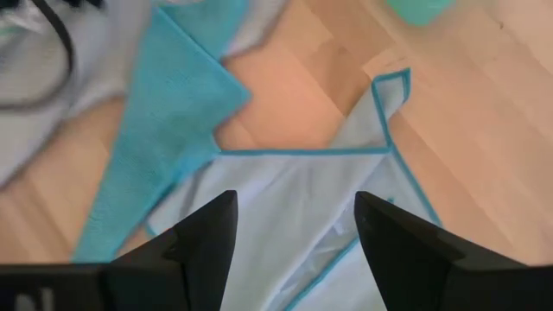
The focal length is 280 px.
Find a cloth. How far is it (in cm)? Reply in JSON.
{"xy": [296, 186], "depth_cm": 29.5}
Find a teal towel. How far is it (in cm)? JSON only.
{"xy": [187, 95], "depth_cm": 31.9}
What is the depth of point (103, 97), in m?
0.328
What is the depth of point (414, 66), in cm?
29.8
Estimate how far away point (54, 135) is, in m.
0.329
